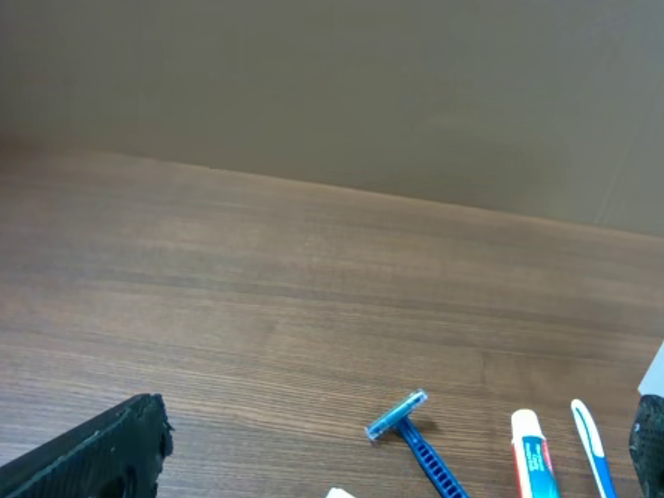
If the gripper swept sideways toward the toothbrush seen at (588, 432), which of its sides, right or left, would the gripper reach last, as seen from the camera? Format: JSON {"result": "right"}
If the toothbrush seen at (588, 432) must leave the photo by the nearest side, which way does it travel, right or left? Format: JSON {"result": "right"}
